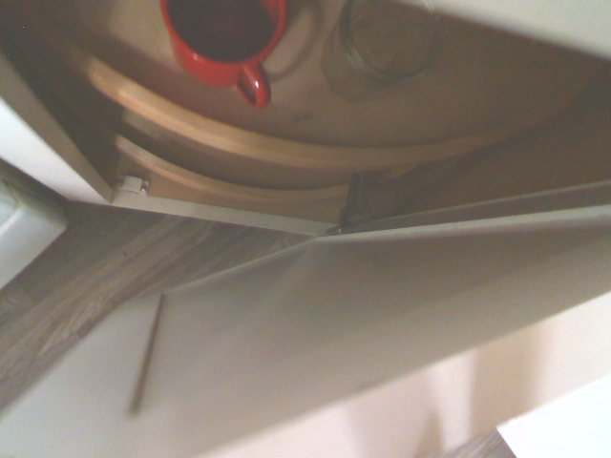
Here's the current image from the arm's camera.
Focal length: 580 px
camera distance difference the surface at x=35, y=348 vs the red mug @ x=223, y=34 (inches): 14.0
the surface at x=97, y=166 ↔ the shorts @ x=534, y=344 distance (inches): Not in view
